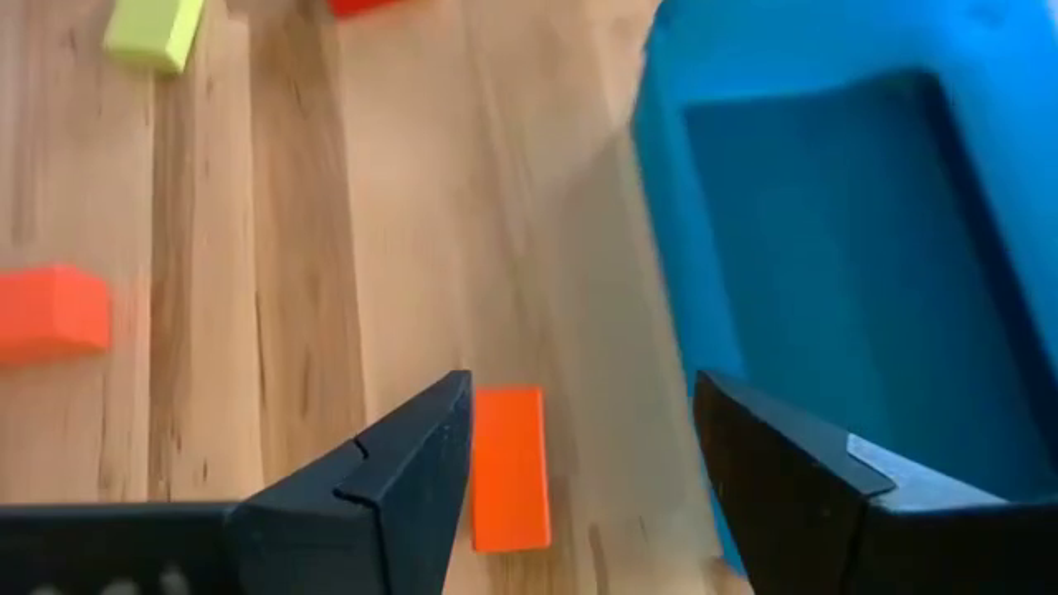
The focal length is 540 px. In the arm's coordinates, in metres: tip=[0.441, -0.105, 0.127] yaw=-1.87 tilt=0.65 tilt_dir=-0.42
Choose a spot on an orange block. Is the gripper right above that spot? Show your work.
Orange block: at (508, 461)
Spot straight below the gripper: (540, 423)
Gap right in the picture ≈ -0.011 m
Gap up in the picture ≈ -0.014 m
Picture right, in the arm's axes = (cos(yaw), sin(yaw)) = (cos(-1.87), sin(-1.87)) = (-0.295, -0.956)
Picture up, in the arm's axes = (-sin(yaw), cos(yaw)) = (0.956, -0.295)
Move = gap right · picture right + gap up · picture up = -0.011 · (-0.295, -0.956) + (-0.014) · (0.956, -0.295) = (-0.010, 0.015) m
Target = tip + move = (0.441, -0.105) + (-0.010, 0.015) = (0.431, -0.090) m
Length of the move = √((-0.010)² + 0.015²) = 0.018 m
Lined up (within 0.02 m)? 0.018 < 0.02, so yes
